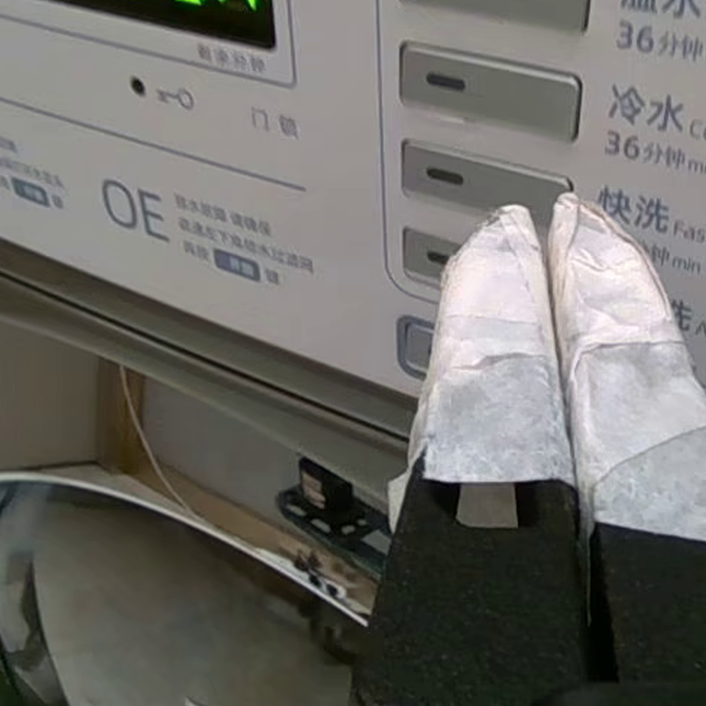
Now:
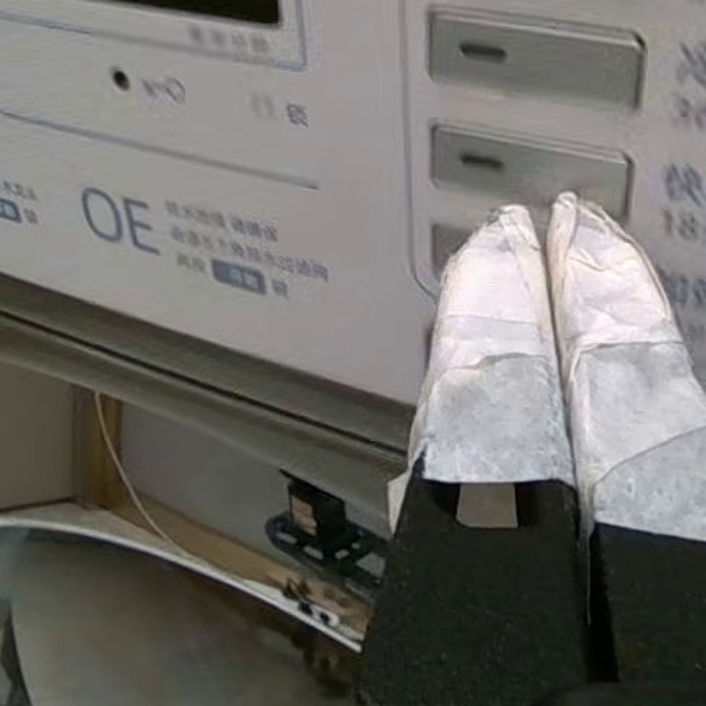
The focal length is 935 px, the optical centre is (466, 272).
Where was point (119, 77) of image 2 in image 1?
[136, 84]
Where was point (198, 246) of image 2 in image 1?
[203, 236]
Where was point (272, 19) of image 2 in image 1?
[269, 43]
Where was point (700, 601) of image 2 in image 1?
on the gripper
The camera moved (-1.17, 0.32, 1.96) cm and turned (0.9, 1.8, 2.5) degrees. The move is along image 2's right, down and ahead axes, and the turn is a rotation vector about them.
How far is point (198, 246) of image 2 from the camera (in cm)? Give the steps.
In image 1: (203, 236)
Lens distortion: small
With the camera's turn undone = (203, 236) rotated by (-0.9, -1.8, -2.5) degrees = (170, 263)
Shift in x = 170 - 198 = -28 px
Pixels from centre = 170 - 466 = -296 px
Depth = (focal length * move right - pixels from centre * move ahead) / shift = (935 * (-1.17) - (-296) * 1.96) / (-28) = (-1093.95 - (-580.16)) / (-28) = -513.79 / (-28) = 18.3 cm
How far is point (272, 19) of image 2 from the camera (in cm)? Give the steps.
In image 1: (269, 43)
Lens distortion: small
With the camera's turn undone = (269, 43) rotated by (-0.9, -1.8, -2.5) degrees = (229, 66)
Shift in y = 66 - 19 = 47 px
Pixels from centre = 66 - 272 = -206 px
Depth = (focal length * move down - pixels from centre * move ahead) / shift = (935 * 0.32 - (-206) * 1.96) / 47 = (299.2 - (-403.76)) / 47 = 702.96 / 47 = 15.0 cm
